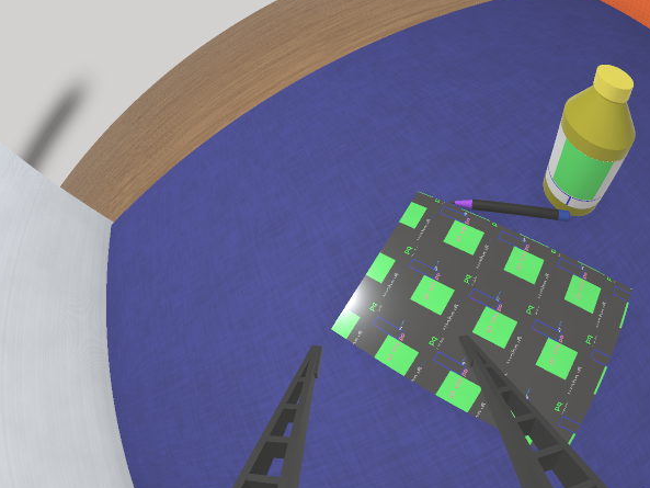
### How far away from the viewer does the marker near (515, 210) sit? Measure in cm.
25.1 cm

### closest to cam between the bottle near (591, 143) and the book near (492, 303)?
the bottle

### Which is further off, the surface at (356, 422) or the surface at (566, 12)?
the surface at (566, 12)

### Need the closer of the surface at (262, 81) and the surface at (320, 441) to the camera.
the surface at (320, 441)

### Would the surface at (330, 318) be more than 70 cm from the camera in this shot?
nope

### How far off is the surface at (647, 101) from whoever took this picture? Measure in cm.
22.5 cm

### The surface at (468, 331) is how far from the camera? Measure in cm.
22.6 cm

